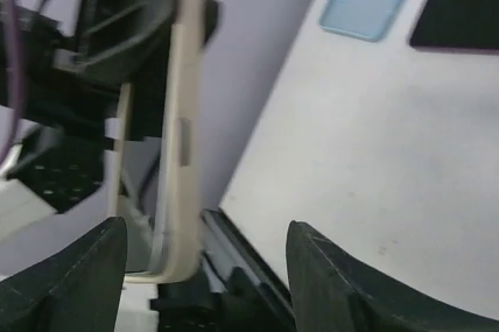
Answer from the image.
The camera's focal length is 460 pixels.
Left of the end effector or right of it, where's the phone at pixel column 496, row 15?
right

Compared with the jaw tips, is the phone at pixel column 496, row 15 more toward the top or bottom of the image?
top

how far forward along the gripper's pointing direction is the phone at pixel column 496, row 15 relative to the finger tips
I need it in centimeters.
about 28.1 centimetres

